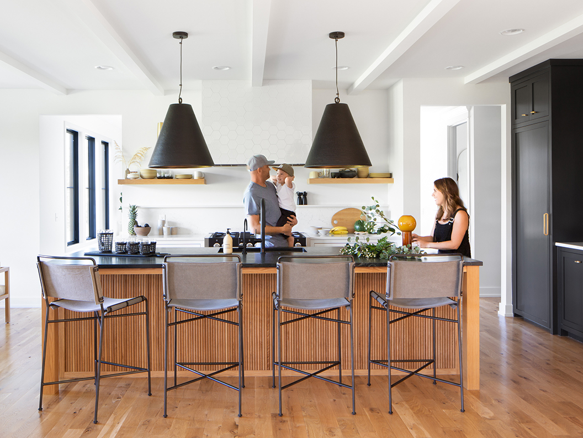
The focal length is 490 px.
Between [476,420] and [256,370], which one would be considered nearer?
[476,420]

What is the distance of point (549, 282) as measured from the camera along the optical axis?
193 inches

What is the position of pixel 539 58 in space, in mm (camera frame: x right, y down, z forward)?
(2373, -1542, 4813)

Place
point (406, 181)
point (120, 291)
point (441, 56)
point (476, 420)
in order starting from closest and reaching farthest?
1. point (476, 420)
2. point (120, 291)
3. point (441, 56)
4. point (406, 181)

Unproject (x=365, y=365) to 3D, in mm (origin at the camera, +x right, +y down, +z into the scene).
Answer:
(549, 1091, 3652)

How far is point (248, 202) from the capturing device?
162 inches

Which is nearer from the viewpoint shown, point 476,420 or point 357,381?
point 476,420

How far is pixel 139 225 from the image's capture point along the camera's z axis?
20.2 ft

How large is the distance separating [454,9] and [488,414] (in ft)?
9.09

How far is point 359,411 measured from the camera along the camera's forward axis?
3067 mm

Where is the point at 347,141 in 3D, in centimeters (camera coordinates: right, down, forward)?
(44, -61, 384)

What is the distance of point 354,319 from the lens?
361cm

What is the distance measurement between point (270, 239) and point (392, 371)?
152cm

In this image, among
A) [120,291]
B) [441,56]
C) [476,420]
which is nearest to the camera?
[476,420]

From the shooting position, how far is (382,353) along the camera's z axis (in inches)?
143

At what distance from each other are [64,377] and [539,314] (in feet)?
14.7

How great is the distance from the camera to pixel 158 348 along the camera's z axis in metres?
3.53

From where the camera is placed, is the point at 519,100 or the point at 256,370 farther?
the point at 519,100

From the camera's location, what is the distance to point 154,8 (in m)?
3.46

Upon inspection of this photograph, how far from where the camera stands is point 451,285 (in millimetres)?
3043

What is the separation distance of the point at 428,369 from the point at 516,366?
79 cm

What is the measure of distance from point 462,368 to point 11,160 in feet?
18.5

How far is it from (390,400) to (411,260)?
34.1 inches
